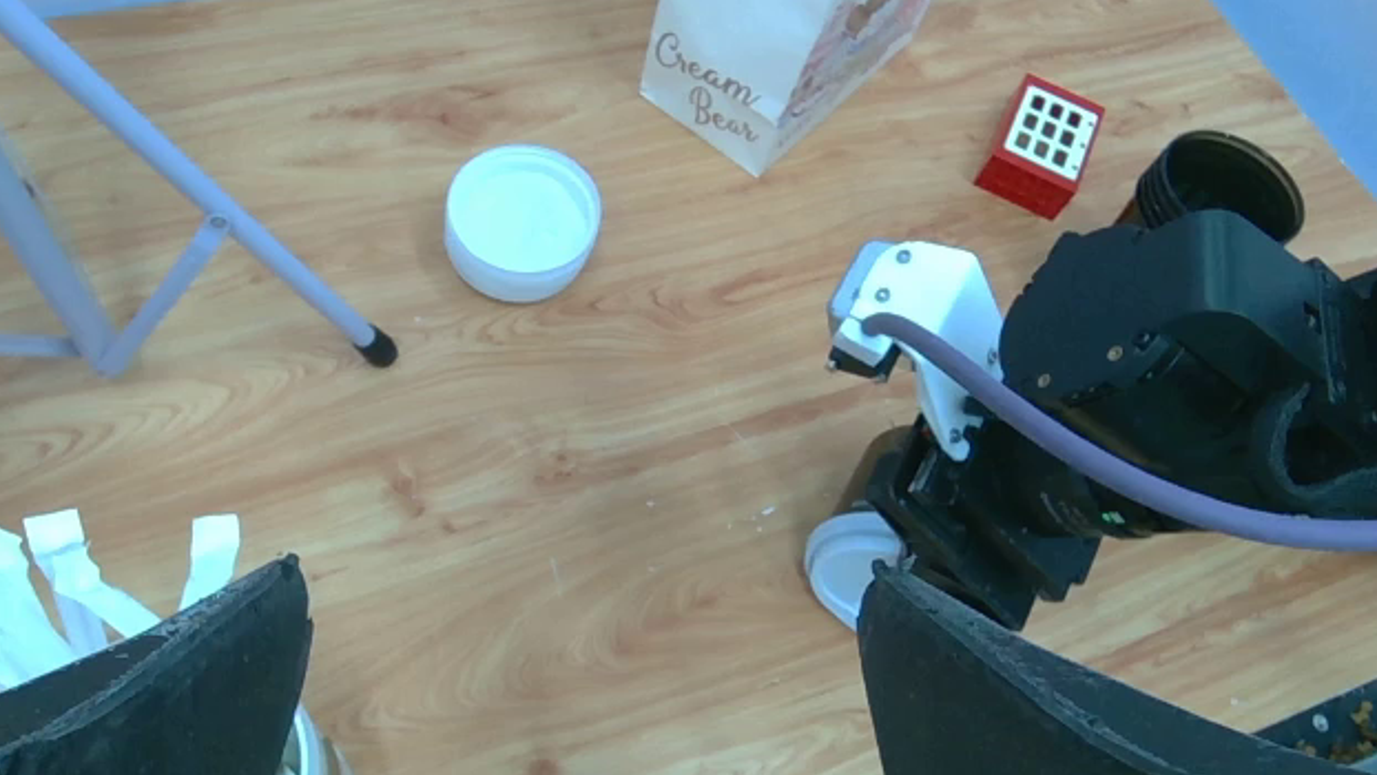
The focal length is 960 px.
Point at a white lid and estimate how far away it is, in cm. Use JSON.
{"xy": [519, 198], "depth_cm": 58.4}
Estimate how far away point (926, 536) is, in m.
0.385
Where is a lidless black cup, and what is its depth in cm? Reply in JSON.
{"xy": [1212, 171], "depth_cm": 59.2}
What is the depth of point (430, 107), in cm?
66.6
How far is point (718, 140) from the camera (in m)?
0.674
